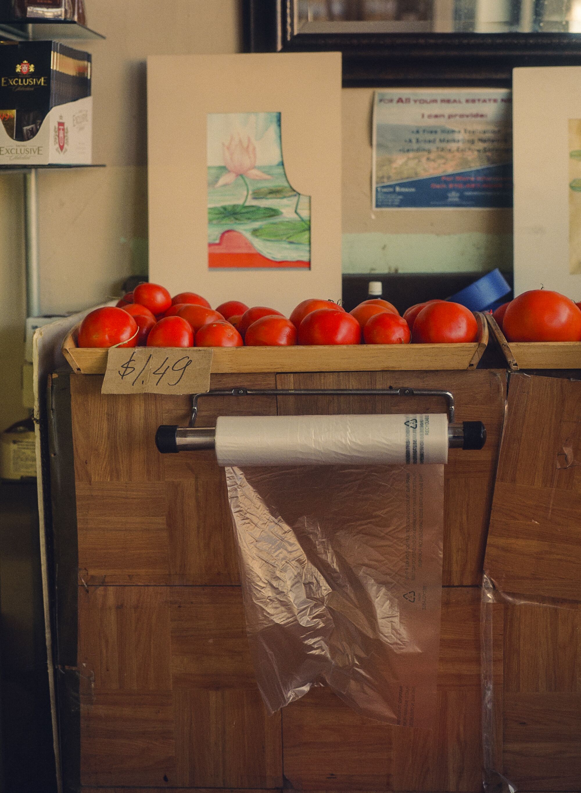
Query: Which is the closer of the two, the cardboard price tag or point (80, 77)?
Result: The cardboard price tag.
Query: Tell me the distance between the cardboard price tag seen at (157, 370) and the red tomato seen at (445, 324).
Result: 347 mm.
Query: Find out if the clear plastic bag seen at (342, 584) is farther than 1900 mm from the camera
Result: No.
Query: farther from camera: point (539, 151) than the red tomato seen at (445, 324)?
Result: Yes.
Query: I'm checking: the wooden produce crate seen at (313, 358) further than 600 mm from the camera?
Result: Yes.
